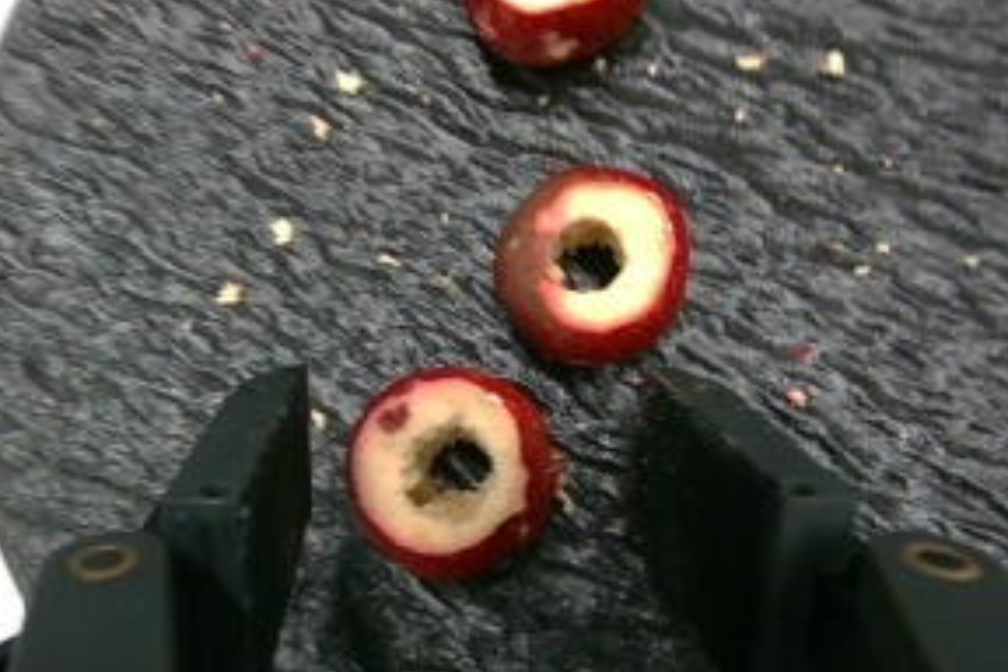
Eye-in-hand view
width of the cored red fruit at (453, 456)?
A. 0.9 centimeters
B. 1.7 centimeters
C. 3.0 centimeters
C. 3.0 centimeters
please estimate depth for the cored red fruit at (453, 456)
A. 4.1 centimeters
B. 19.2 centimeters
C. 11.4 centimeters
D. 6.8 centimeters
C. 11.4 centimeters
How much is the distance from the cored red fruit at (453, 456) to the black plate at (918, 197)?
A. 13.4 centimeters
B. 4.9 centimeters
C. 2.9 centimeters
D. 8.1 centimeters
D. 8.1 centimeters
